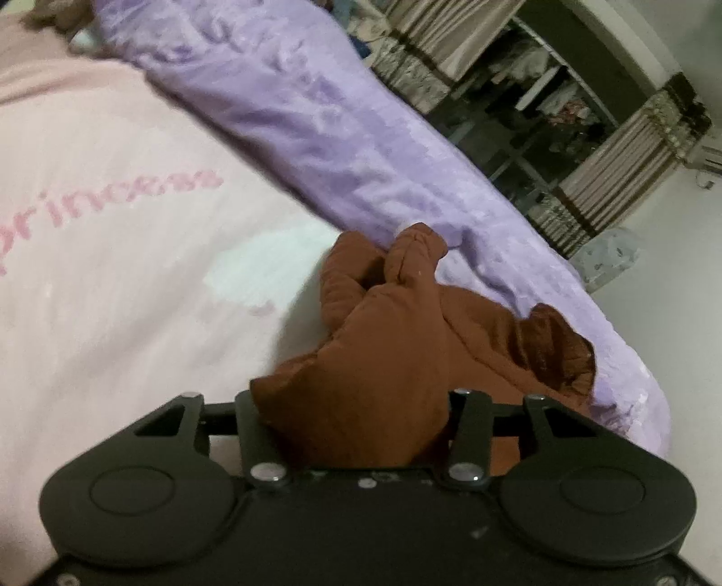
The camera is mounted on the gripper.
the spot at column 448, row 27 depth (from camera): 165.2 cm
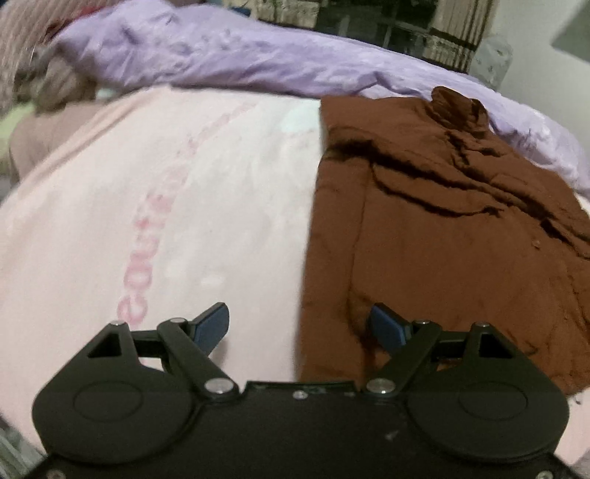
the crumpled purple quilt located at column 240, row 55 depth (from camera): 46.3 cm
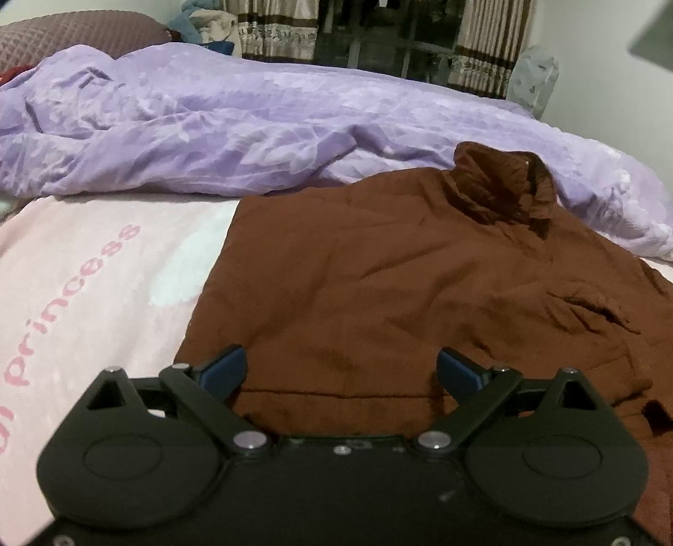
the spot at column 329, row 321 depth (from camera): 17.0 cm
